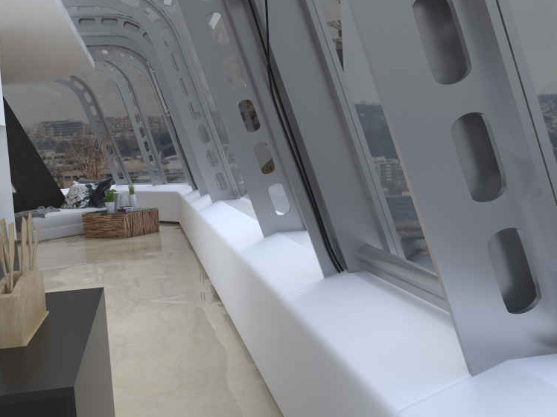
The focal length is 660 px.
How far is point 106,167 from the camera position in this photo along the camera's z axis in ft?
44.2

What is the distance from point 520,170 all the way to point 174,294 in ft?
16.0

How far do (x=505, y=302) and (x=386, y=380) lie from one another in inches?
14.8

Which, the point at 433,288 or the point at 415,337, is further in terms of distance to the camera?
the point at 433,288

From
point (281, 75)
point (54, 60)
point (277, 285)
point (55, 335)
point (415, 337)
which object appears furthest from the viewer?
point (54, 60)

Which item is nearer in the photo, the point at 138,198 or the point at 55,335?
the point at 55,335

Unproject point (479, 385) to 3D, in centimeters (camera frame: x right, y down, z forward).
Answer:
(48, 42, 157)

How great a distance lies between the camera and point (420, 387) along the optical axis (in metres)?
1.67

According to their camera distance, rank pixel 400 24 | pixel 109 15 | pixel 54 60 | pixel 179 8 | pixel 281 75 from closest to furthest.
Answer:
pixel 400 24
pixel 281 75
pixel 179 8
pixel 109 15
pixel 54 60

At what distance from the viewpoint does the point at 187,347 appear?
4.43 m

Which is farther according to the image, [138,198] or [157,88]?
[138,198]

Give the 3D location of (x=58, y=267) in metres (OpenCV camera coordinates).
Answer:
(-2.74, 0.73, 8.19)

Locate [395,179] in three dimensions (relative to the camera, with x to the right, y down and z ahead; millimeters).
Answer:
(449, -112, 2550)

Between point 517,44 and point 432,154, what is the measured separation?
0.30 m

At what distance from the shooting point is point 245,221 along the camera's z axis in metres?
5.50

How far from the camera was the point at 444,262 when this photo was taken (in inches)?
62.5

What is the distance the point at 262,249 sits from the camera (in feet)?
13.5

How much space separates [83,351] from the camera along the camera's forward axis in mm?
1500

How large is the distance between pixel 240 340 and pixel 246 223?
1.16 metres

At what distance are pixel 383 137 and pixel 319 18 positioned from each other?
1.93 ft

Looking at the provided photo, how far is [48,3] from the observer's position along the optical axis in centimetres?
664

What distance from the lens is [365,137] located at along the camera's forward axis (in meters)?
2.70

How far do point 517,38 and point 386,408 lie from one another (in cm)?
93
